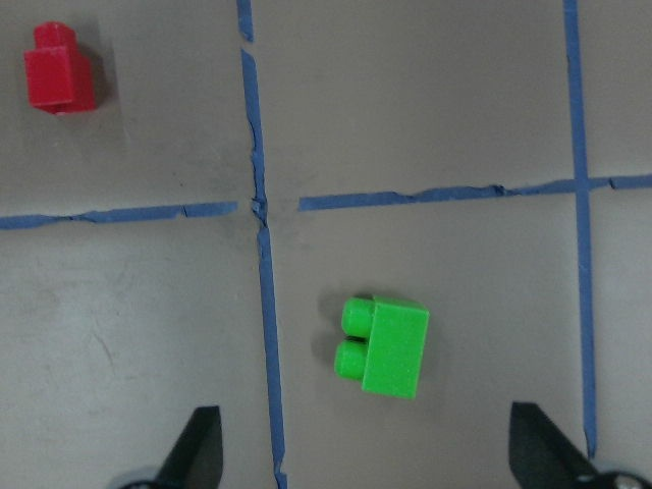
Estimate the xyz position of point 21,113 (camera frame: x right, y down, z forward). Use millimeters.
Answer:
(-228, -98, 352)

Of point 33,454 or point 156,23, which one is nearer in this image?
point 156,23

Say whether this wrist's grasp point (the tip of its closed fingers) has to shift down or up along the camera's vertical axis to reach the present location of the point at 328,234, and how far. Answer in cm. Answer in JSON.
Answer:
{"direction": "up", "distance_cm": 6.5}

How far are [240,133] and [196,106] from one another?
0.126 feet

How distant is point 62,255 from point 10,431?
0.483ft

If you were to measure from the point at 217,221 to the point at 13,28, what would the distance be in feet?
0.68

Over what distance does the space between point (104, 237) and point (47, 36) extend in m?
0.14

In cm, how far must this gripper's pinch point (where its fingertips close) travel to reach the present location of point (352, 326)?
17.2

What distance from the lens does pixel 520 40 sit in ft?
1.12

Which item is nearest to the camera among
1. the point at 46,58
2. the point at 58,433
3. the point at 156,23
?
the point at 46,58

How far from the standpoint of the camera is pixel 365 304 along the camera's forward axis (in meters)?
0.34

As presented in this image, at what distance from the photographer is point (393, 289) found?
0.36m

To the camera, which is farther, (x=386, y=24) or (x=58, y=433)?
(x=58, y=433)

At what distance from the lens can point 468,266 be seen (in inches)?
13.96

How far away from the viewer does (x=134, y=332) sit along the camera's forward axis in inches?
14.24

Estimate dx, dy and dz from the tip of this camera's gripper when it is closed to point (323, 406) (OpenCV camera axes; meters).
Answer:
(-0.015, 0.067, 0.204)

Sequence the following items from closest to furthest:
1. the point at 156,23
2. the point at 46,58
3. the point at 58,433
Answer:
the point at 46,58 < the point at 156,23 < the point at 58,433

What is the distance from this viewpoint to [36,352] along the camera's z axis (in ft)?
1.19

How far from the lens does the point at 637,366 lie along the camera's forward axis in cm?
35.9

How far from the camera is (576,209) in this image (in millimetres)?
351

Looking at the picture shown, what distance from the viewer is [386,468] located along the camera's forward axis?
36.7cm

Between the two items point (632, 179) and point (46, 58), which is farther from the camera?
point (632, 179)

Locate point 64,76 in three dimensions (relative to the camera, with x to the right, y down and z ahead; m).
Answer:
(-0.177, -0.113, 0.318)

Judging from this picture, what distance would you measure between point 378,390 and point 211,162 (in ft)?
0.67

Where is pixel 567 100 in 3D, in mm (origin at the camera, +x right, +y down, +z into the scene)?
(175, -105, 346)

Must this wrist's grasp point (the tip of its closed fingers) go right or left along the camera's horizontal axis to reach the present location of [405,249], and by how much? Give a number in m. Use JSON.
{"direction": "right", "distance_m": 0.046}

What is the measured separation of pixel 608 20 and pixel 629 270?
0.18 m
